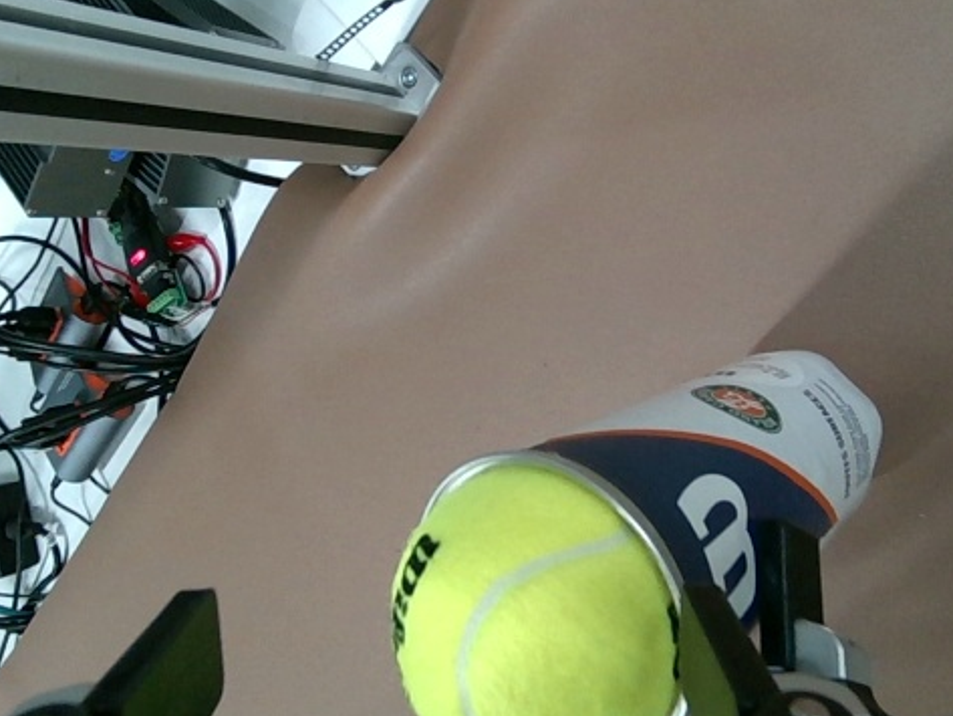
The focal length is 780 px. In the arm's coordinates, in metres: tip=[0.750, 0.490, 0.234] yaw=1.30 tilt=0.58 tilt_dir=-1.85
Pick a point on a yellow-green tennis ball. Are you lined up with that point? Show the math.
Yellow-green tennis ball: at (534, 620)
Spot straight below the gripper: (451, 600)
Error right in the image ~ 0.021 m
Error up in the image ~ 0.001 m
Image right, in the arm's axes = (cos(yaw), sin(yaw)) = (cos(1.30), sin(1.30)) = (0.267, 0.964)
Image up, in the arm's axes = (-sin(yaw), cos(yaw)) = (-0.964, 0.267)
Move = error right * image right + error up * image up = 0.021 * (0.267, 0.964) + 0.001 * (-0.964, 0.267) = (0.005, 0.021) m
Target = tip + move = (0.750, 0.490) + (0.005, 0.021) = (0.755, 0.511) m
Distance to move = sqrt(0.005**2 + 0.021**2) = 0.022 m
Lined up (within 0.02 m)? 0.022 >= 0.02, so no
